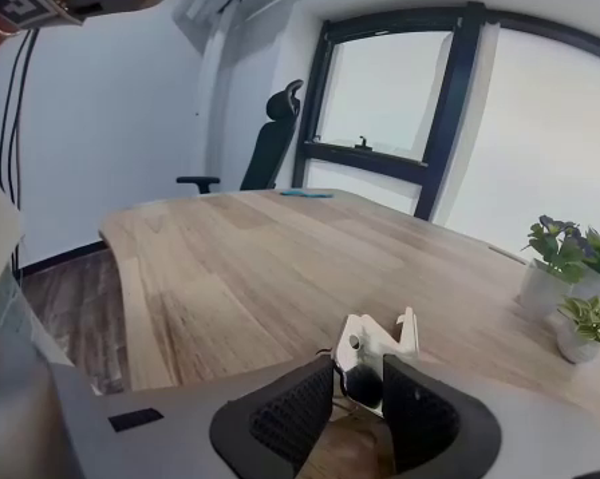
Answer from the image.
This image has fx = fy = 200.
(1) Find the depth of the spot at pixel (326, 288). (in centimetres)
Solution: It's about 21.1 centimetres away.
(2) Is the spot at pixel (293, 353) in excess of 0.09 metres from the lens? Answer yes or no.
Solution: Yes
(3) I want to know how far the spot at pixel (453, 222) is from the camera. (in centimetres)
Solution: About 78.5 centimetres.
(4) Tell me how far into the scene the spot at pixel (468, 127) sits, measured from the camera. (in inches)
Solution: I'd estimate 25.0 inches.
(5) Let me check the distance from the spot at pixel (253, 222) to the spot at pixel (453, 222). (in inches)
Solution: Around 35.7 inches.
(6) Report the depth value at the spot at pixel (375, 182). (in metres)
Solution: The spot at pixel (375, 182) sits about 1.024 metres away.
